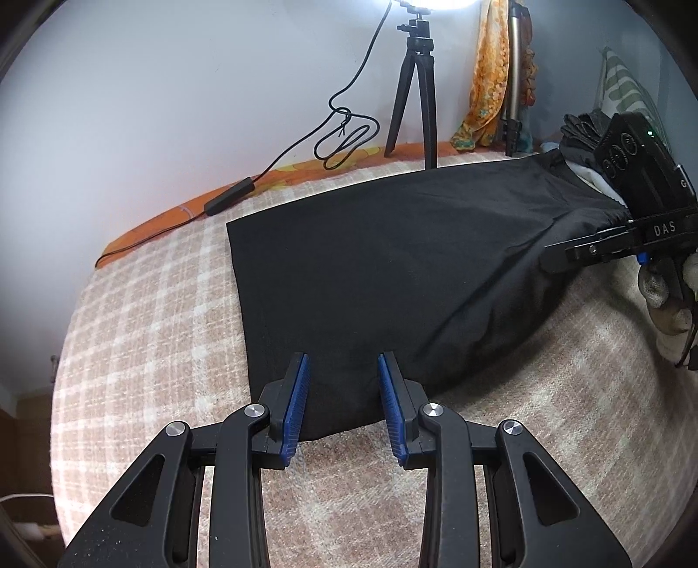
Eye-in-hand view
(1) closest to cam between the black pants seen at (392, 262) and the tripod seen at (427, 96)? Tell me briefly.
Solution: The black pants.
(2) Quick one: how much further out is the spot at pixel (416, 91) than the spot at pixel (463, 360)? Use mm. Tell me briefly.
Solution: About 173 mm further away.
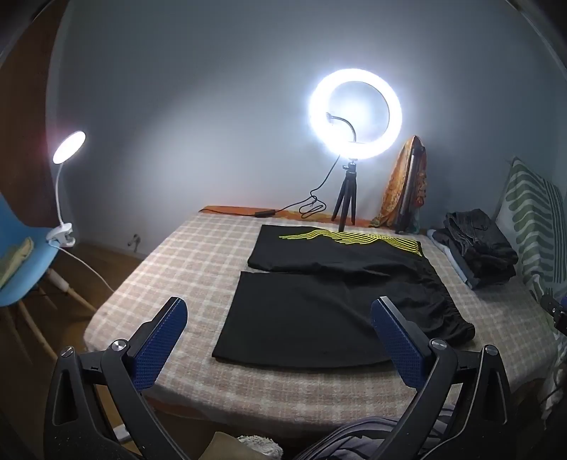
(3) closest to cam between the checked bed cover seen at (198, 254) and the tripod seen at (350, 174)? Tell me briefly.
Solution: The checked bed cover.
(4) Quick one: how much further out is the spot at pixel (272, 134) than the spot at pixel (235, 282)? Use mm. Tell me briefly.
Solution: About 189 mm further away.
